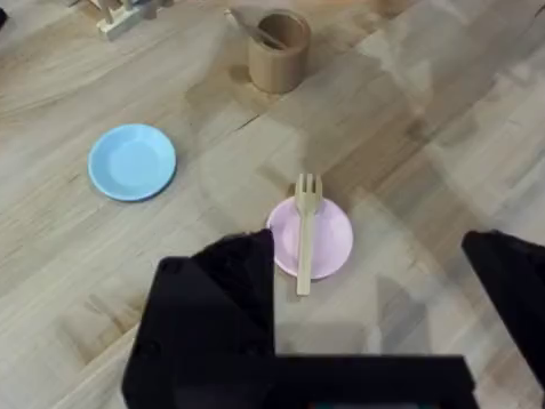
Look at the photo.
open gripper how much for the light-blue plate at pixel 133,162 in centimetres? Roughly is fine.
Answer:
Best guess: 8 cm.
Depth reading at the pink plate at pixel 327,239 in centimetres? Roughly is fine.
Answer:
About 38 cm from the camera.
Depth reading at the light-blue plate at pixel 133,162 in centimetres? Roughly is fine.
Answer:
39 cm, roughly.
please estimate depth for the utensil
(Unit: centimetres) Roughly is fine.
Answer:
38 cm.
